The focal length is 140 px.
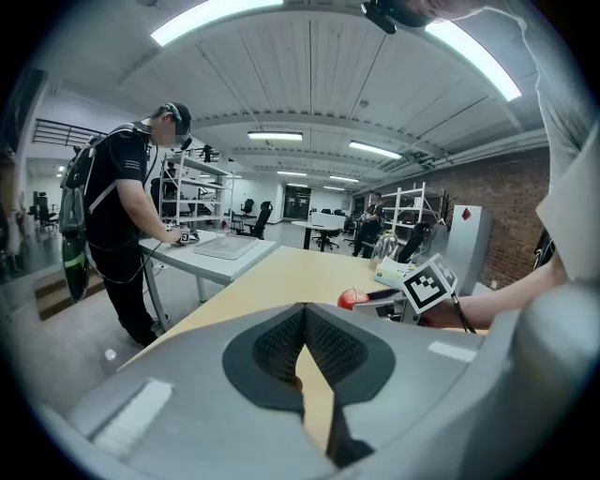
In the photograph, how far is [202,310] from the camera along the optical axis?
301 millimetres

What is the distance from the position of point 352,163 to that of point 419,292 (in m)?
4.637

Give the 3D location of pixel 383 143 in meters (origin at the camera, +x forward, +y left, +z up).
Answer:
(2.672, -1.885, 2.140)

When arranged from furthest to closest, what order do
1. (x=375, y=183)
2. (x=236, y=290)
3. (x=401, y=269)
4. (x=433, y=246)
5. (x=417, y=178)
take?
(x=375, y=183) → (x=417, y=178) → (x=433, y=246) → (x=401, y=269) → (x=236, y=290)

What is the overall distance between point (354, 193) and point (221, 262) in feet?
17.370

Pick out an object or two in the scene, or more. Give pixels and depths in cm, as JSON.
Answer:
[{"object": "apple", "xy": [352, 298], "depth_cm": 29.9}]

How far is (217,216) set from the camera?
3806 mm

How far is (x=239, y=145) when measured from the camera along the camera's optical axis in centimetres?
373.2

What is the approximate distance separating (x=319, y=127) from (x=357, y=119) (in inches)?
32.75

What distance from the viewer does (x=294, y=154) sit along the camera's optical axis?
400.1 cm

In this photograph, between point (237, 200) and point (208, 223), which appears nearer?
point (208, 223)

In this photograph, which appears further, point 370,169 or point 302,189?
point 302,189

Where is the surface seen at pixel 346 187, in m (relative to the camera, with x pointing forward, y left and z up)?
(4.883, -1.597, 1.754)

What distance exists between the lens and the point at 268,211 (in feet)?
7.293

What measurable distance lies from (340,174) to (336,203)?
108.2 centimetres

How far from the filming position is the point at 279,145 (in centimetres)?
370.7

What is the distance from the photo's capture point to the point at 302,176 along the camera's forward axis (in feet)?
16.137

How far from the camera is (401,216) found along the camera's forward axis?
11.472 feet
